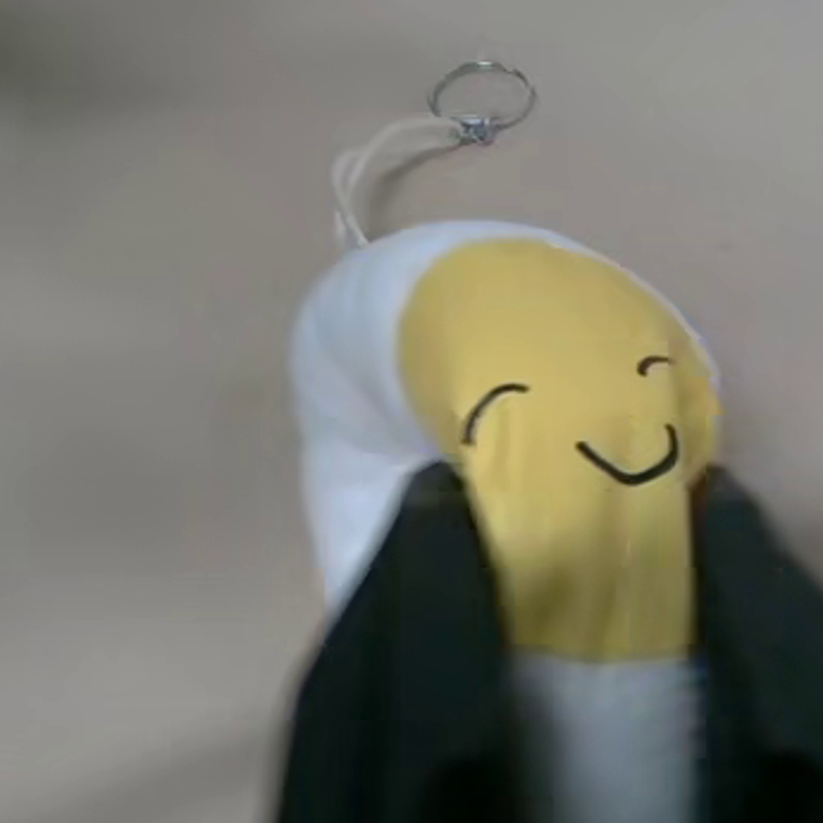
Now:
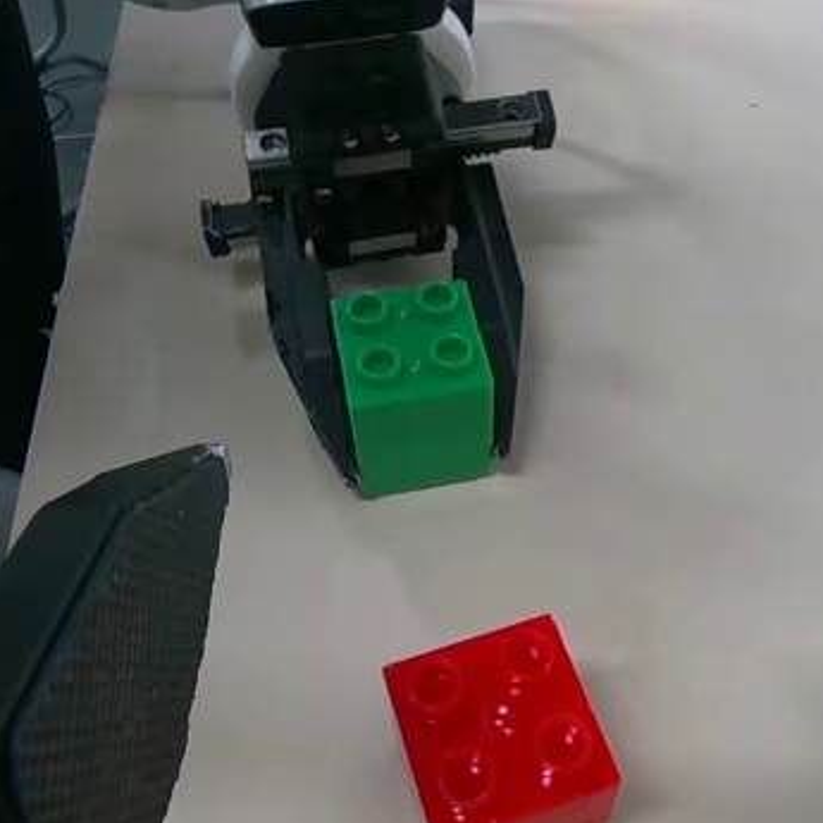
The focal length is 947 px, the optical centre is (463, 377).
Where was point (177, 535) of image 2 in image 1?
on the gripper
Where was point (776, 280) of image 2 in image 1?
out of view
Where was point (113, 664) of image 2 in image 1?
on the gripper
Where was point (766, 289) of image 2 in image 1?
out of view
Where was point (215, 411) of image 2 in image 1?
out of view
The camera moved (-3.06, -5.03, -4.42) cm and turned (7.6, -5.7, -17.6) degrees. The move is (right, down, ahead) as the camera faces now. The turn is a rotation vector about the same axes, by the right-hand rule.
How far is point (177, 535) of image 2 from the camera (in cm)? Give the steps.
Match in image 1: it moves with the camera, so can't triangulate
Depth ≈ 8.4 cm
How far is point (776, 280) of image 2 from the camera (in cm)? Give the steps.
Match in image 1: out of view, so can't triangulate
Depth ≈ 26.1 cm
